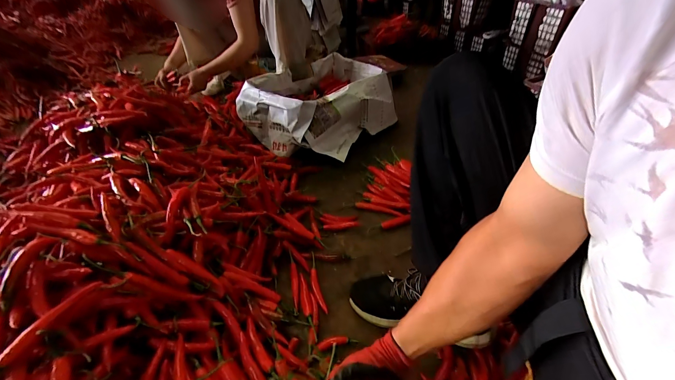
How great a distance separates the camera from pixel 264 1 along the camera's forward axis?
1.230 meters

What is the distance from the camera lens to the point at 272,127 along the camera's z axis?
39.92 inches

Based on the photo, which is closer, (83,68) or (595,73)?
(595,73)

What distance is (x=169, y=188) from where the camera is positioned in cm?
63.4

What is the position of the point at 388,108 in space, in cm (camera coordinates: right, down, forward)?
(20.4, -32.1, 115.4)

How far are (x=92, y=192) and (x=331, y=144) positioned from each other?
65.4 centimetres

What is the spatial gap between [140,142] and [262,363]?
0.612 meters

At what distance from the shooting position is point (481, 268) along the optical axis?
0.350 metres

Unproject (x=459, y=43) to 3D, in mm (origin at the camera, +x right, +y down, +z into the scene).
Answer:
(848, -1012, 2020)

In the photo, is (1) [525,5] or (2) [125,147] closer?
(2) [125,147]

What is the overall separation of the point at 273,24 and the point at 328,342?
4.248ft

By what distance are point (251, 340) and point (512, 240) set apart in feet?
1.552

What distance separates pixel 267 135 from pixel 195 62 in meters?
0.880

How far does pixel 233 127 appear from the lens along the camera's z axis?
3.708ft

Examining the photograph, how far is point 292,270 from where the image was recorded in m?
0.695

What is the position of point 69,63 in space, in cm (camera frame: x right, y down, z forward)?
(-170.7, -80.5, 185.8)

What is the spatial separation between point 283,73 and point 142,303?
3.125 feet

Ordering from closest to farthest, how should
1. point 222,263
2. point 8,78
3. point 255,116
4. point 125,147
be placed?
1. point 222,263
2. point 125,147
3. point 255,116
4. point 8,78

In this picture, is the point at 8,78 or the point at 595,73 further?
the point at 8,78

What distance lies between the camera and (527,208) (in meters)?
0.295

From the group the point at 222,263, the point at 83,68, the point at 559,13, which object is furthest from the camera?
the point at 83,68

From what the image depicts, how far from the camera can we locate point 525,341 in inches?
13.62

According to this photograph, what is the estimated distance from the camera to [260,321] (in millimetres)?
575
